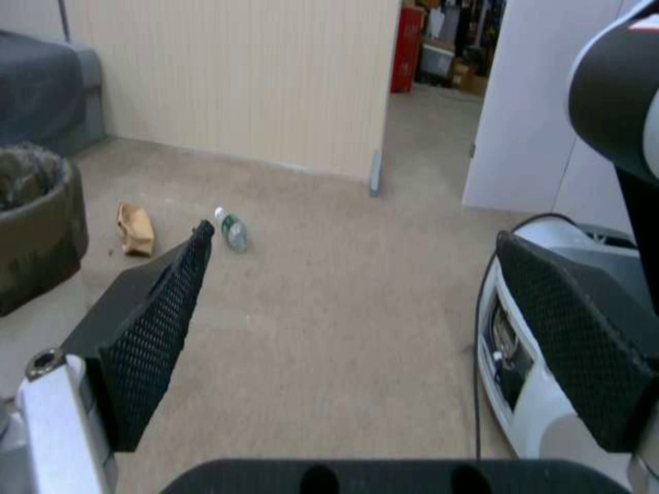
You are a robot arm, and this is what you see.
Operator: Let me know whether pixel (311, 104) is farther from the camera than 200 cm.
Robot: no
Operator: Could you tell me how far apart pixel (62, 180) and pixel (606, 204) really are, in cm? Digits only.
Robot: 180
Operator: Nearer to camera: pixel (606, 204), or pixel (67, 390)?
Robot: pixel (67, 390)
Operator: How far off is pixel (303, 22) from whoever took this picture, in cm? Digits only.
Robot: 130
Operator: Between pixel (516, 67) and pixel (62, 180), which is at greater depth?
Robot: pixel (516, 67)
